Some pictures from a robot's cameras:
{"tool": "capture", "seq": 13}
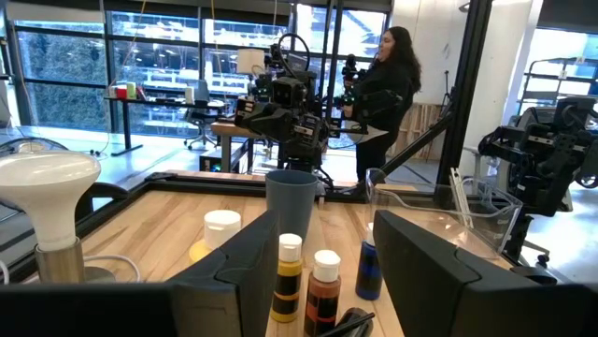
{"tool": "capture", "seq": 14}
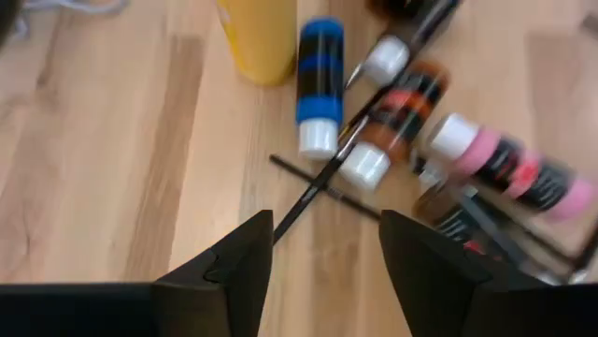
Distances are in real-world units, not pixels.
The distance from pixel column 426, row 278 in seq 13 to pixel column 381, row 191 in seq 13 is 0.7 metres.
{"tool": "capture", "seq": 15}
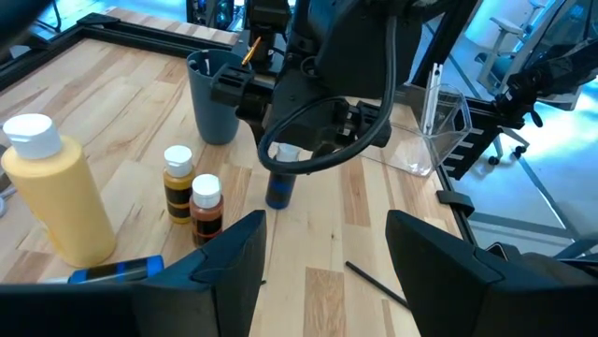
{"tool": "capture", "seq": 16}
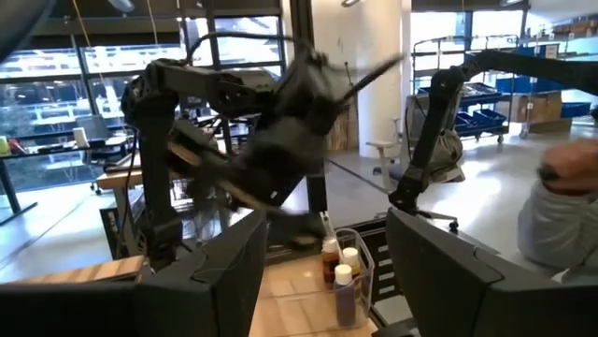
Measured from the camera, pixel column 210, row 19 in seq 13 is 4.2 metres away.
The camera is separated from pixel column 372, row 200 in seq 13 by 0.7 metres.
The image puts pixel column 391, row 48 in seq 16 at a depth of 4.3 metres.
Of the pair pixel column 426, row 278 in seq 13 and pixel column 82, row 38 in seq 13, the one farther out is pixel column 82, row 38 in seq 13.
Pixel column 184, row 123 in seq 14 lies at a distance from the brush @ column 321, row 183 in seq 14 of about 0.1 metres.
